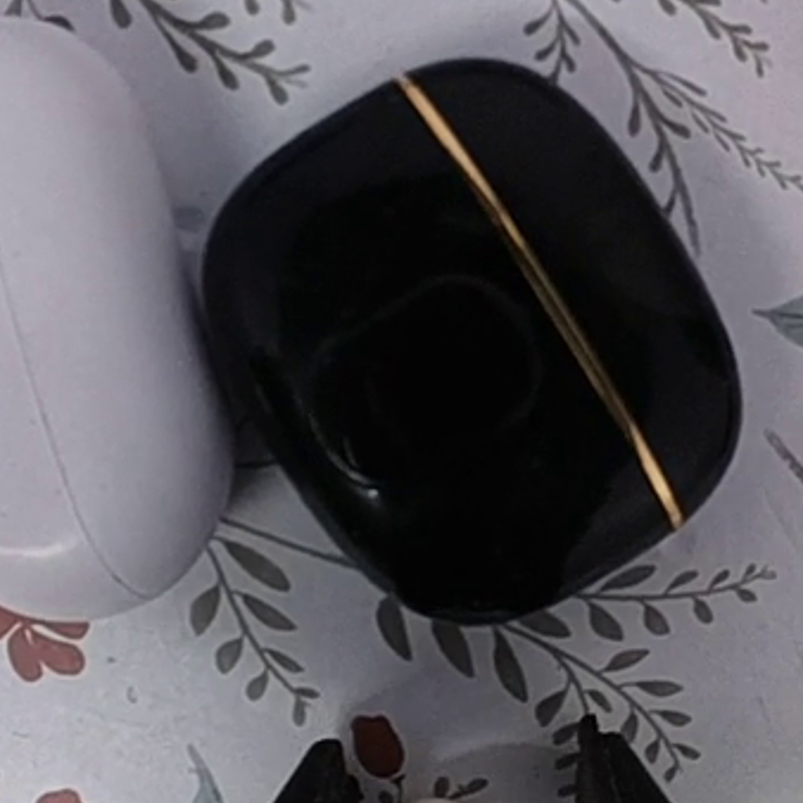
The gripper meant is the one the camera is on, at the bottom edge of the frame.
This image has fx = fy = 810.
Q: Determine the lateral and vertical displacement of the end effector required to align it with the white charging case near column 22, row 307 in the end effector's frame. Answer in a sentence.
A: Pointing the fingers straight at the white charging case near column 22, row 307 calls for a shift of 4.2 cm to the left and 6.2 cm up.
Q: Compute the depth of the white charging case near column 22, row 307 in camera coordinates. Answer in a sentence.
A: From the viewpoint of this photo, the white charging case near column 22, row 307 is 6.8 cm away.
